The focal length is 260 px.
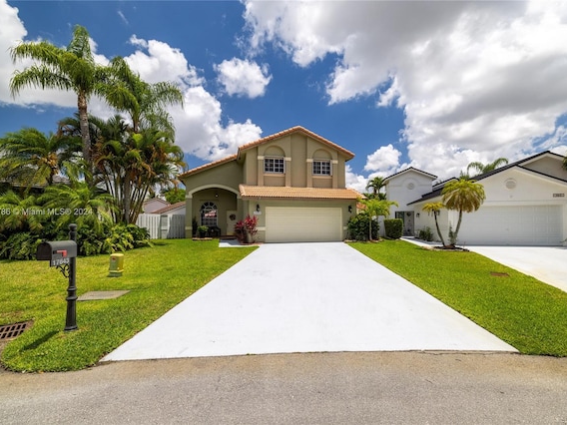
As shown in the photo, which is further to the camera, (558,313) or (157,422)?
(558,313)

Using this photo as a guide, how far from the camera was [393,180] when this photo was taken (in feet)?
75.6

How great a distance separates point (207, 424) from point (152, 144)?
15789mm

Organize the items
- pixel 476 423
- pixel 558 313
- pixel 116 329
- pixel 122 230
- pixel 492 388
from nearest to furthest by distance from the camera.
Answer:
pixel 476 423, pixel 492 388, pixel 116 329, pixel 558 313, pixel 122 230

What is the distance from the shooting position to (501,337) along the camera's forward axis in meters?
4.26

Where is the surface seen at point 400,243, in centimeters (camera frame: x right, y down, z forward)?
(775, 207, 1697)

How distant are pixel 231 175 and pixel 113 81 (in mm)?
9271

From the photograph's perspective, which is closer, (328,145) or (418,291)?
(418,291)

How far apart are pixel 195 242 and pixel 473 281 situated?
49.6 feet

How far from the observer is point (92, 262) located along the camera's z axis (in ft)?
33.8

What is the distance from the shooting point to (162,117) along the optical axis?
17110 millimetres

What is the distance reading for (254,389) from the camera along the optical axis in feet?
9.76

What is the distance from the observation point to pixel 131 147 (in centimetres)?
1494

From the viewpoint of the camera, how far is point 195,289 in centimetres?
690

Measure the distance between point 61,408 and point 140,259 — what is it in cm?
934

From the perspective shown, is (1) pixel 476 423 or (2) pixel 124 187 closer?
(1) pixel 476 423

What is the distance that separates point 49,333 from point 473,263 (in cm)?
1347

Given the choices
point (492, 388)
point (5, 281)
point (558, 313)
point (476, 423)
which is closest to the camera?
point (476, 423)

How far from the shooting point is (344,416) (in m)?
2.56

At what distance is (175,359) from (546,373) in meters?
4.88

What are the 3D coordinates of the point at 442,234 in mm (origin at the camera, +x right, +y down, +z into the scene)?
(10859, 1522, 17516)

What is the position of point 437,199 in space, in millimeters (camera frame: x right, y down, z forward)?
(11061, -974, 18420)

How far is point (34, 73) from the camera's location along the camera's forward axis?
41.7 feet
